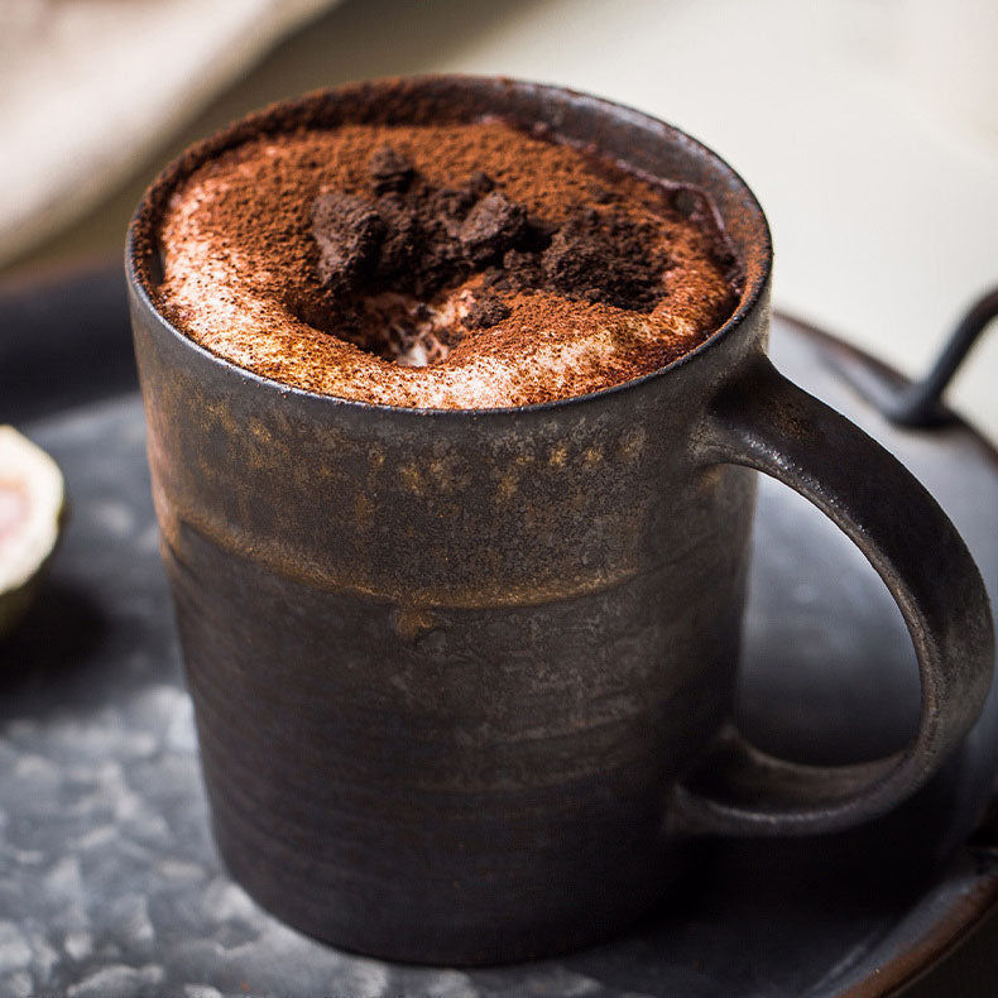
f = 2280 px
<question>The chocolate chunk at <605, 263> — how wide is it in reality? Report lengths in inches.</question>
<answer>about 0.6in</answer>
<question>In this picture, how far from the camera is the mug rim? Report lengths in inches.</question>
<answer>about 13.3in</answer>
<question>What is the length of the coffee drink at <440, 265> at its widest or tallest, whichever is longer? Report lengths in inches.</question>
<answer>about 3.0in</answer>
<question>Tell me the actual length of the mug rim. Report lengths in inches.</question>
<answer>about 3.5in</answer>
